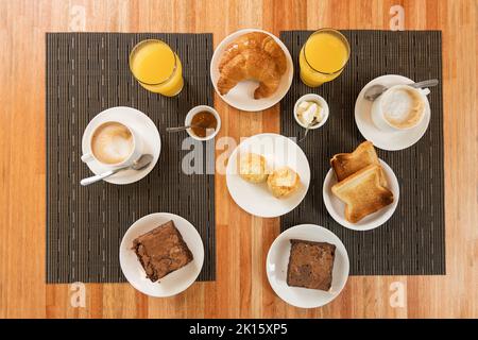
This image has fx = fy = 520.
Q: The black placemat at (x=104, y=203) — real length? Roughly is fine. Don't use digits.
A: forty-six centimetres
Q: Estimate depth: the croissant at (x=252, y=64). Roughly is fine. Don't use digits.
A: eighty-seven centimetres
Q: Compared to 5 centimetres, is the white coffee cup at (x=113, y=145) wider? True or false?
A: true
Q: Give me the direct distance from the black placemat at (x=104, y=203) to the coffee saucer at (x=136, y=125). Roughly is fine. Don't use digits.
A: sixteen centimetres
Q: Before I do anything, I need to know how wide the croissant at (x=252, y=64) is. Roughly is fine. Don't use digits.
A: twelve centimetres
